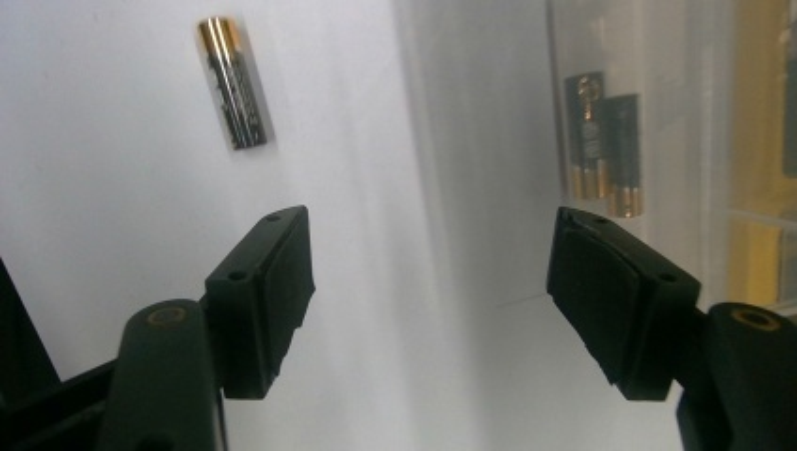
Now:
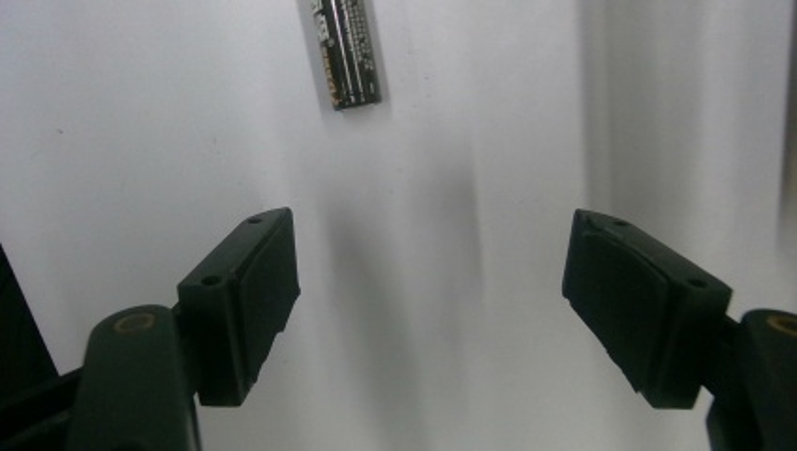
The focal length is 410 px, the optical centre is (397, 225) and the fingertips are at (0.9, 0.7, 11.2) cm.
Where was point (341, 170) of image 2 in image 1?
[245, 189]
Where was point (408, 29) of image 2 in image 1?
[284, 91]
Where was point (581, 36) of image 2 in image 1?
[408, 92]
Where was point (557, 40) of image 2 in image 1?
[390, 96]
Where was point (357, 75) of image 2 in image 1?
[247, 128]
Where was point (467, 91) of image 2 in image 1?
[330, 132]
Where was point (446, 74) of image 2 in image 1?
[313, 122]
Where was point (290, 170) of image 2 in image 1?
[209, 191]
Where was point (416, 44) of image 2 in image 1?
[291, 102]
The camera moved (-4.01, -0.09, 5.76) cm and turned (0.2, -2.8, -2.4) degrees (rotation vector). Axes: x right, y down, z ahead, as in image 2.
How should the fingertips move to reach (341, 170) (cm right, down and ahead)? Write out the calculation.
Same point in image 1: (245, 189)
Lens distortion: small
Corrected for the turn = (245, 189) rotated by (-0.2, 2.8, 2.4) degrees = (269, 185)
Disparity in x = 269 - 341 = -72 px
Pixels from centre = 269 - 397 = -128 px
Depth = (focal length · move right - pixels from centre · move ahead) / disparity = (410 · (-4.01) - (-128) · 5.76) / (-72) = (-1644.1 - (-737.28)) / (-72) = -906.82 / (-72) = 12.6 cm
Right of the camera = (x - centre x) · depth / focal length = (341 - 397) · 12.6 / 410 = -1.7 cm
Down from the camera = (y - centre y) · depth / focal length = (170 - 225) · 12.6 / 410 = -1.7 cm
Offset = (right, down, depth) - fingertips = (-1.7, -1.7, 12.6) - (0.9, 0.7, 11.2) = (-2.6, -2.4, 1.4) cm
Between the fingers? no
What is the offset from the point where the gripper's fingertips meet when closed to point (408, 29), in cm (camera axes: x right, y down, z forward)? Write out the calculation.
Same point in image 1: (284, 91)
Lens distortion: small
Corrected for the turn = (284, 91) rotated by (-0.2, 2.8, 2.4) degrees = (311, 90)
Disparity in x = 311 - 408 = -97 px
Pixels from centre = 311 - 397 = -86 px
Depth = (focal length · move right - pixels from centre · move ahead) / disparity = (410 · (-4.01) - (-86) · 5.76) / (-97) = (-1644.1 - (-495.36)) / (-97) = -1148.74 / (-97) = 11.8 cm
Right of the camera = (x - centre x) · depth / focal length = (408 - 397) · 11.8 / 410 = 0.3 cm
Down from the camera = (y - centre y) · depth / focal length = (29 - 225) · 11.8 / 410 = -5.6 cm
Offset = (right, down, depth) - fingertips = (0.3, -5.6, 11.8) - (0.9, 0.7, 11.2) = (-0.6, -6.3, 0.6) cm
Between the fingers? no
